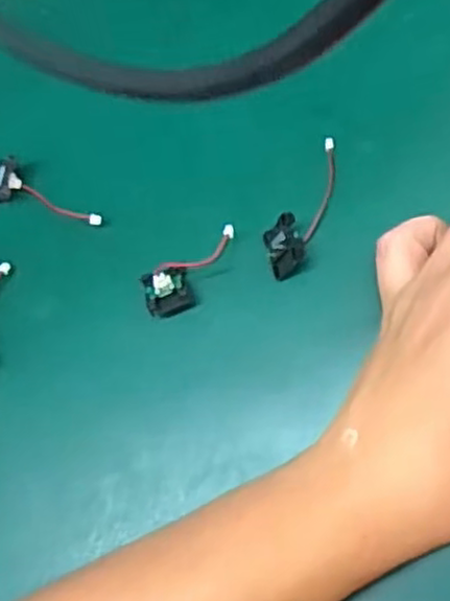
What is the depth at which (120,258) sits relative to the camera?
0.37 meters

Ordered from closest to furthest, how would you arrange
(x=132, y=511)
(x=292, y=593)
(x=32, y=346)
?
(x=292, y=593), (x=132, y=511), (x=32, y=346)

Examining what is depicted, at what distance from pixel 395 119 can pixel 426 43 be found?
38 millimetres

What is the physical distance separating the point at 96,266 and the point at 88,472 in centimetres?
9.8

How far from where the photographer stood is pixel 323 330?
13.45 inches

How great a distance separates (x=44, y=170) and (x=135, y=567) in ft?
0.65

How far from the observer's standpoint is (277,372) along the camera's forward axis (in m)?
0.34

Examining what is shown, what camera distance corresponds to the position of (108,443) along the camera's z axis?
0.35 m

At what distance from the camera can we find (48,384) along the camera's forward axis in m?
0.37

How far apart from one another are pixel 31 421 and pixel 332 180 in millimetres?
179

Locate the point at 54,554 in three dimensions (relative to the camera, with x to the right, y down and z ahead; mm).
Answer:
(-76, 114, 339)

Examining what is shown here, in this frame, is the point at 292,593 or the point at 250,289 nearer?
the point at 292,593

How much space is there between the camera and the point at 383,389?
0.27m

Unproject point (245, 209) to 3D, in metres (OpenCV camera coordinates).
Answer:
(0.010, -0.041, 0.352)

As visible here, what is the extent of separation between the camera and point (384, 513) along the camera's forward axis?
0.25 meters

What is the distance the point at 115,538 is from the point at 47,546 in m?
0.03

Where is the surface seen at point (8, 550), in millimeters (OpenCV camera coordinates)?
(-98, 114, 346)

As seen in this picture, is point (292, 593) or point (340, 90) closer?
point (292, 593)

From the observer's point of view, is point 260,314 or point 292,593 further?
point 260,314

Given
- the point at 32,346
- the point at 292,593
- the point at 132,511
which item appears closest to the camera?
the point at 292,593

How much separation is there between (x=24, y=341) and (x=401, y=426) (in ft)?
0.64

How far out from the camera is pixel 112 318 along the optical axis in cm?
36.7

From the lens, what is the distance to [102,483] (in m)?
0.34
